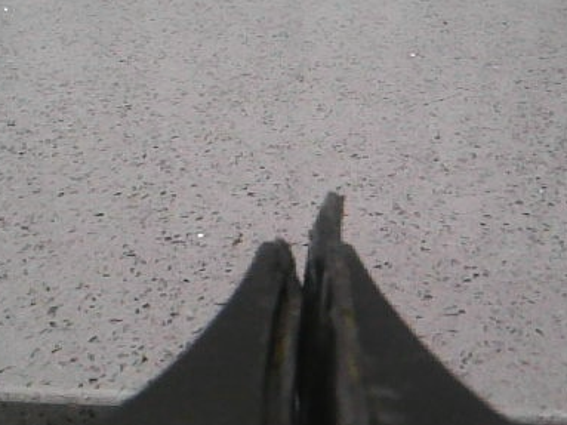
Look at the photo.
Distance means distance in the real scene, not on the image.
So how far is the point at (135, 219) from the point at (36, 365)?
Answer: Around 69 millimetres.
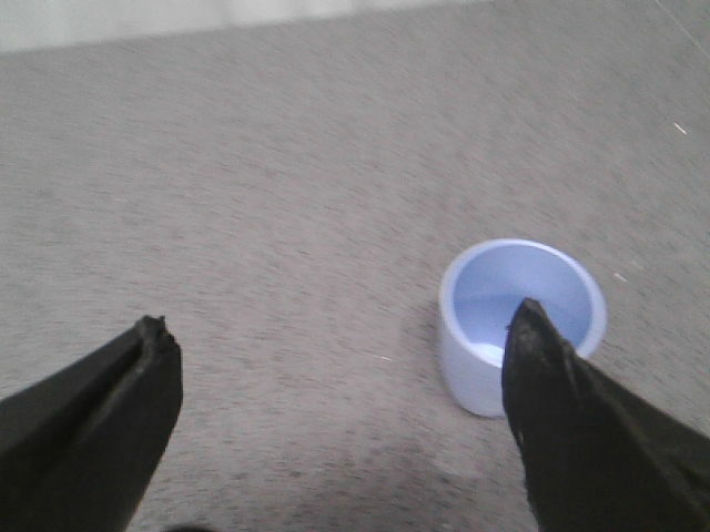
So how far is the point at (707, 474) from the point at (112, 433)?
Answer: Around 79 millimetres.
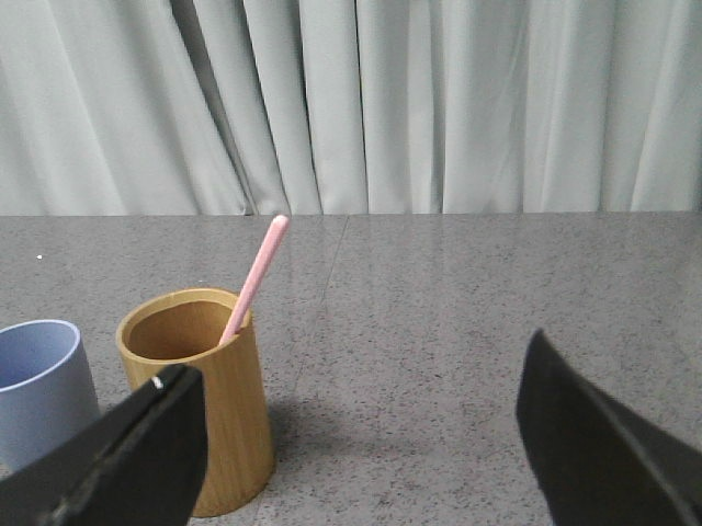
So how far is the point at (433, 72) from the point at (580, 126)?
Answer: Around 202 millimetres.
